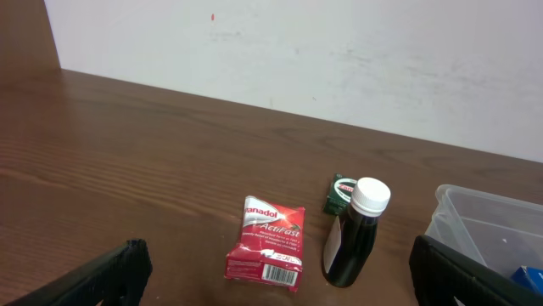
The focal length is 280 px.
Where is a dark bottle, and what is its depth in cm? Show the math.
Location: (351, 237)
Edge pixels: (334, 224), (374, 240)
Span in the image = sqrt((374 - 334)^2 + (240 - 224)^2) = 43 px
Actual span ≈ 3.8 cm
Distance from the camera = focal length * actual span / span in the image = 280 * 3.8 / 43 = 24.7 cm
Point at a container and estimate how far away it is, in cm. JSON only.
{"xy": [487, 224], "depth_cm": 28.6}
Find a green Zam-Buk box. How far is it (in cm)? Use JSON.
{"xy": [338, 199], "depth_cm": 35.2}
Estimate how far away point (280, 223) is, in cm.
28.4
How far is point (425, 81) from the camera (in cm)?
54.8
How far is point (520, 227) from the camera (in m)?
0.28
